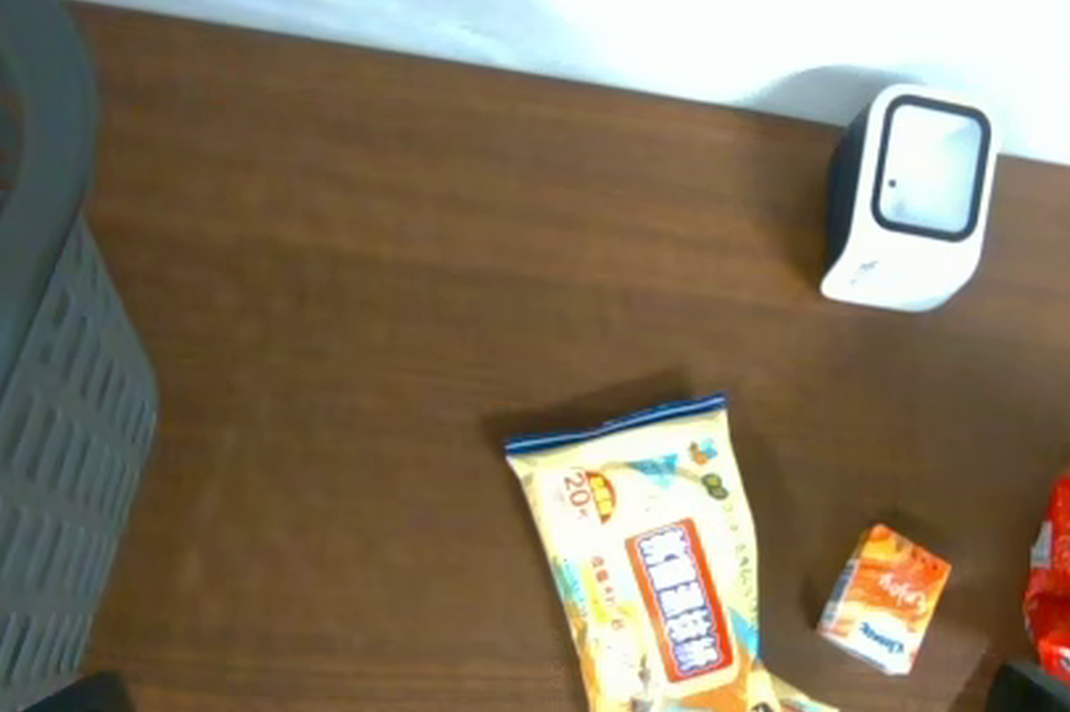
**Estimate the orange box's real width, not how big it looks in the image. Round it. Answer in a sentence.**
A grasp on the orange box requires a jaw opening of about 6 centimetres.

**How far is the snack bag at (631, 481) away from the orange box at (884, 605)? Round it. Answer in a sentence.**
The segment joining the snack bag at (631, 481) and the orange box at (884, 605) has a length of 17 centimetres.

